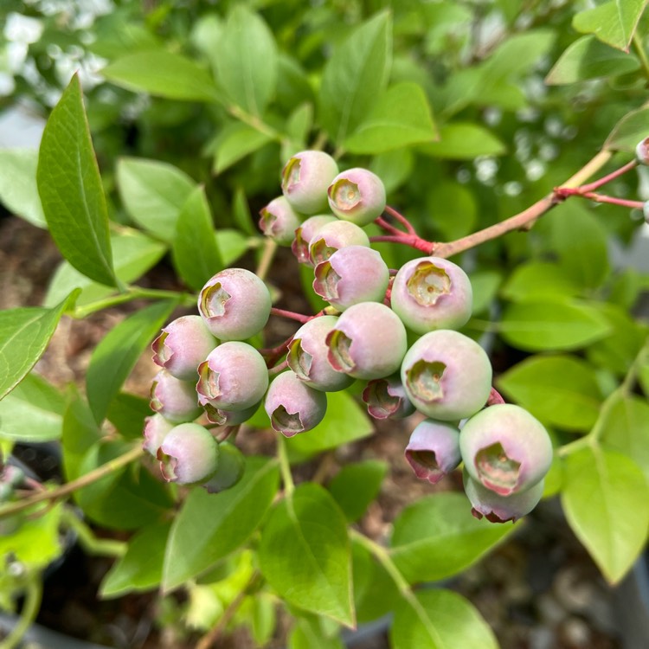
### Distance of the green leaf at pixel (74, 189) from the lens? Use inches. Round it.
5 inches

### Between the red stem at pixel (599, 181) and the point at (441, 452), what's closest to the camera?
the point at (441, 452)

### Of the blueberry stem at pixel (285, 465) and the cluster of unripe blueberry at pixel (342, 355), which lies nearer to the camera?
the cluster of unripe blueberry

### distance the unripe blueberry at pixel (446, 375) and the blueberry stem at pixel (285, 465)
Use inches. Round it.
3 inches

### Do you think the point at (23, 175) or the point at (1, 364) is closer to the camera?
the point at (1, 364)

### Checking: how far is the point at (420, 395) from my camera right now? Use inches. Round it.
4 inches

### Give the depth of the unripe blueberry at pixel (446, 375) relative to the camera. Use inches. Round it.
4 inches

